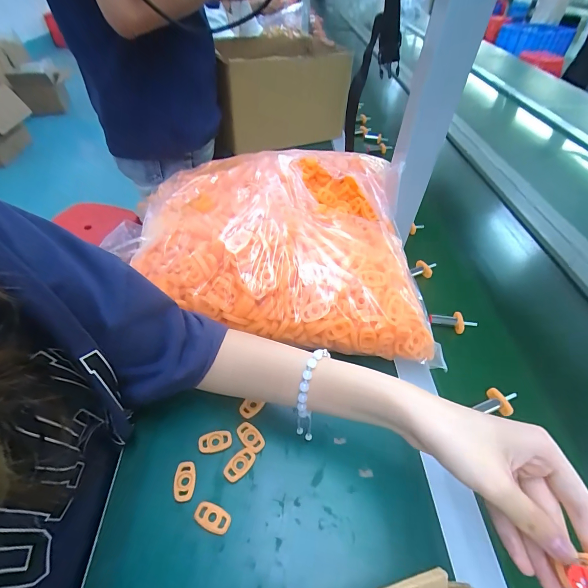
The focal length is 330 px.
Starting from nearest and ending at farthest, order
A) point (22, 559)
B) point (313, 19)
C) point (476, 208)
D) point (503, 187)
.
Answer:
point (22, 559)
point (503, 187)
point (476, 208)
point (313, 19)

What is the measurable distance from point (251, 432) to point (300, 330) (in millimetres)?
117

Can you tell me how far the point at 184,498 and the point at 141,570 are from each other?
56 mm

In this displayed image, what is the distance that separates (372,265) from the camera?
0.363 meters

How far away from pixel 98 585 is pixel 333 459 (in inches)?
8.59

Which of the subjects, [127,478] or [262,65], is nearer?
[127,478]

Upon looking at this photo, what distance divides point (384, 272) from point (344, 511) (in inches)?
9.33

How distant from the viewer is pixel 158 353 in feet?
0.920

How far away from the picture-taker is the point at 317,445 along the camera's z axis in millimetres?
341

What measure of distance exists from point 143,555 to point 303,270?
291mm

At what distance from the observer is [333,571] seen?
27.1cm

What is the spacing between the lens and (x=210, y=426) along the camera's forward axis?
0.341m

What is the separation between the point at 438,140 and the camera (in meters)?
0.387

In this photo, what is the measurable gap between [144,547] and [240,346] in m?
0.184

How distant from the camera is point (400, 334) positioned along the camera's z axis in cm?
35.3

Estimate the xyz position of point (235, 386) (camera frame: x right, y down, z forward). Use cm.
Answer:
(-5.6, 8.9, 31.8)

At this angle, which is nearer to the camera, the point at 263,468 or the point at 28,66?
the point at 263,468

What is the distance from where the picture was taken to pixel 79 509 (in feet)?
0.926

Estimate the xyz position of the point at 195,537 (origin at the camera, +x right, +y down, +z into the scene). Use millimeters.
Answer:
(-85, 209, 284)

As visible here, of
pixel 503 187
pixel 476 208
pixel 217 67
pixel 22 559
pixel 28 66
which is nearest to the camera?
pixel 22 559

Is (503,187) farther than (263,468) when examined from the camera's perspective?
Yes

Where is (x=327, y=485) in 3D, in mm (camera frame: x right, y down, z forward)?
(32, 182, 314)

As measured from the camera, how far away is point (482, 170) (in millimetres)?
824
